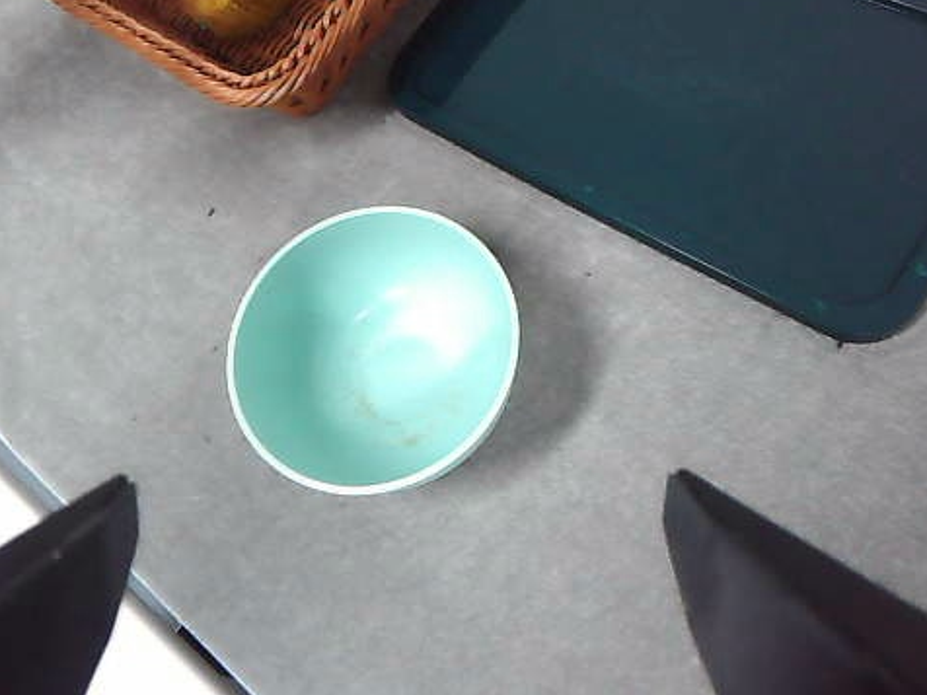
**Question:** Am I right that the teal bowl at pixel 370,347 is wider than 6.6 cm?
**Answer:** yes

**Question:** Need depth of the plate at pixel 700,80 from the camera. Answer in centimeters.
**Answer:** 41.0 cm

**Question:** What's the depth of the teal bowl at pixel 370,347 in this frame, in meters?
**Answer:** 0.403 m

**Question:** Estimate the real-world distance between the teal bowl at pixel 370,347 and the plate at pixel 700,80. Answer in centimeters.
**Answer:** 19.7 cm

